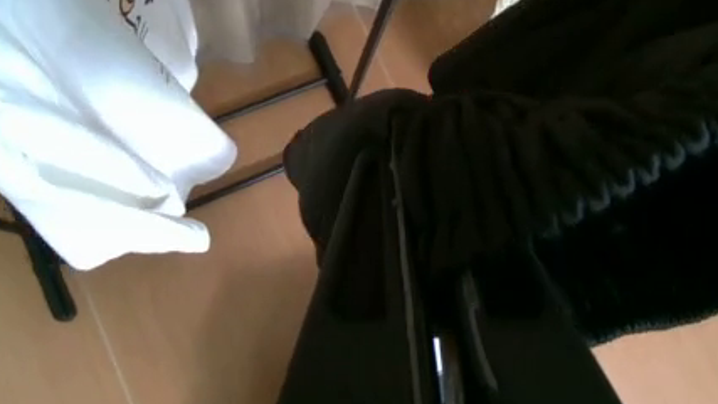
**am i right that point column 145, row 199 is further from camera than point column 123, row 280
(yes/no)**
no

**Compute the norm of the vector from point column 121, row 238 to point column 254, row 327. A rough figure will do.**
Around 0.8 m, point to point.

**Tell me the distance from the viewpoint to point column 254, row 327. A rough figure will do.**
Roughly 1.2 m.

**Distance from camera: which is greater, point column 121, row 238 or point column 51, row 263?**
My answer is point column 51, row 263.

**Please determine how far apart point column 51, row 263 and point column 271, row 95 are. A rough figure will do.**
0.6 m or so.

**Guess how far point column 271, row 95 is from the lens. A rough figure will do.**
1.3 m or so.

